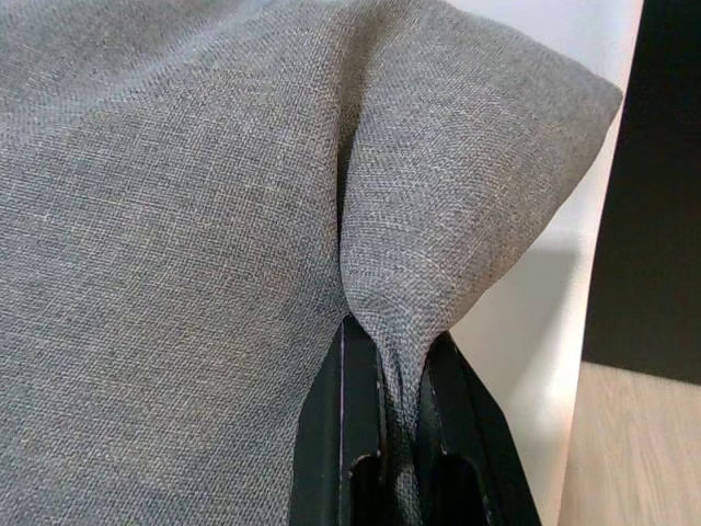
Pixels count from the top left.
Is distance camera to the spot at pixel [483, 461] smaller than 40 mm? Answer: No.
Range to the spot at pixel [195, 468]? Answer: 86 mm.
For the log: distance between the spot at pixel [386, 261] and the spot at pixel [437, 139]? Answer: 31 mm.
